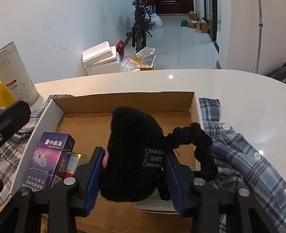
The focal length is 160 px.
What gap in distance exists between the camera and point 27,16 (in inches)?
24.19

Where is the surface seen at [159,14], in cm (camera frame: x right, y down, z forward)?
(43.9, -243.4, 323.0)

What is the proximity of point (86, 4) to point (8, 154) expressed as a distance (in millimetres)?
1498

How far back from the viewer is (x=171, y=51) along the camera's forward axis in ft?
6.379

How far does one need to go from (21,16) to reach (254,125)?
1.108 meters

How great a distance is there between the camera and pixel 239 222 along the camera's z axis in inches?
1.95

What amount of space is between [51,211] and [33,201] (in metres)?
0.017

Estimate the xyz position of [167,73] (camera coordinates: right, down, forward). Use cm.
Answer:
(5.6, -9.5, 34.1)

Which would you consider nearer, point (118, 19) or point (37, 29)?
point (37, 29)

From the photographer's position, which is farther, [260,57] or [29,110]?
[260,57]

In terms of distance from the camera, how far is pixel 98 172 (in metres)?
0.094

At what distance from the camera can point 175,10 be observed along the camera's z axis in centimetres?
308.0

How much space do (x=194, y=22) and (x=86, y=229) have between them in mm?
3029

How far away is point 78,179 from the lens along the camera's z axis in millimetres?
81

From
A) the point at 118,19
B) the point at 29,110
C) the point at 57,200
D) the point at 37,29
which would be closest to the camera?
the point at 57,200

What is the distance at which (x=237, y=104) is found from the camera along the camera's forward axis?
25.3 cm

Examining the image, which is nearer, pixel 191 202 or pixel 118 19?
pixel 191 202

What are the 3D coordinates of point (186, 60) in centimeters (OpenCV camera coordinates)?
(52.1, -65.0, 175.1)

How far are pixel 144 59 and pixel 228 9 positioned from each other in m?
0.906

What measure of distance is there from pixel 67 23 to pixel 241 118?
128.2cm

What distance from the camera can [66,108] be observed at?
0.863 feet

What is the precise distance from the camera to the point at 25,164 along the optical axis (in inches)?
7.09

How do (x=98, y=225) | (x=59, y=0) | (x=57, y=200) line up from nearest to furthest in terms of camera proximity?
(x=57, y=200), (x=98, y=225), (x=59, y=0)
